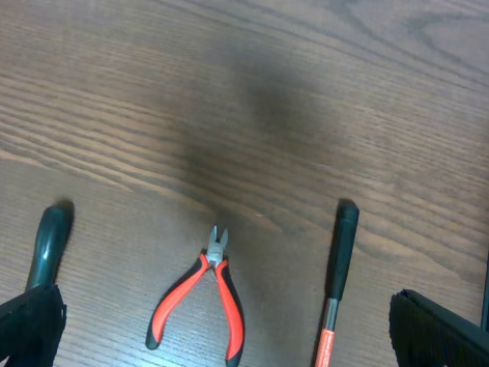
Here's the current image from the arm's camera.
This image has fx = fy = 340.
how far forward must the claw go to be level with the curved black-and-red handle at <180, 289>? 0.134 metres
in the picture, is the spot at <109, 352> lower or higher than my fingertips Lower
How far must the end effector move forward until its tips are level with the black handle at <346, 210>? 0.184 metres
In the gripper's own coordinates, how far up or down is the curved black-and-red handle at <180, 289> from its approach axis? Down by 0.120 metres
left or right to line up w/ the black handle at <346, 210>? Right
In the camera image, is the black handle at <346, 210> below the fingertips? No
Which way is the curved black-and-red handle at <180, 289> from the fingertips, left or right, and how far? Left by 0.038 metres
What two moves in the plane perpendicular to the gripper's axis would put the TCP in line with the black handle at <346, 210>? Right by 0.103 metres / down by 0.076 metres
